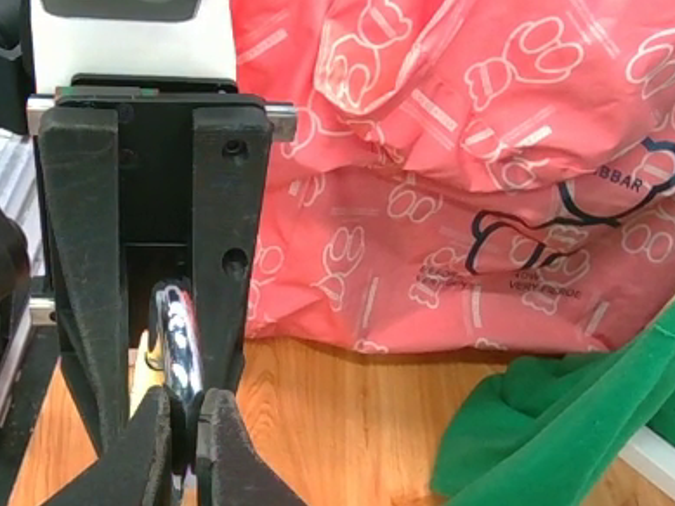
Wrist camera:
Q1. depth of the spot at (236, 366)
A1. 23 centimetres or so.

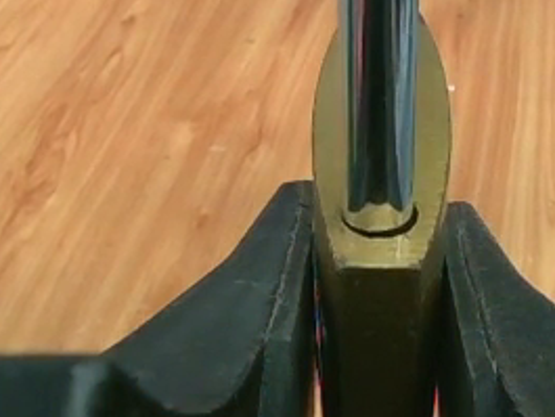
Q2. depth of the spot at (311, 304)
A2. 10 centimetres or so.

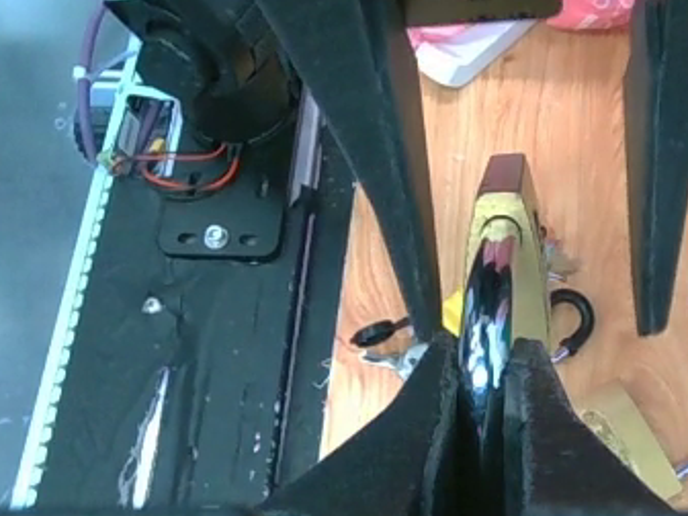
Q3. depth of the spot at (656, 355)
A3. 46 centimetres or so.

